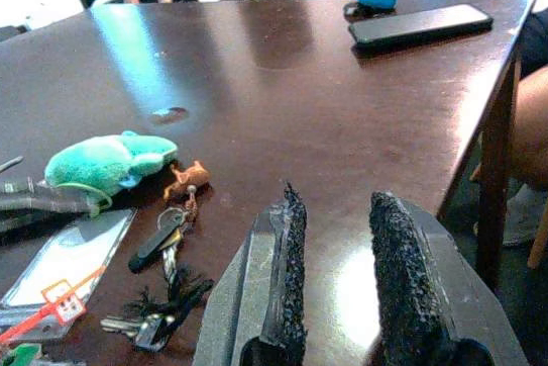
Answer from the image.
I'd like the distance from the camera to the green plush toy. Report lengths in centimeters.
30.4 centimetres.
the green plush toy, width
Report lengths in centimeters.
4.7 centimetres.
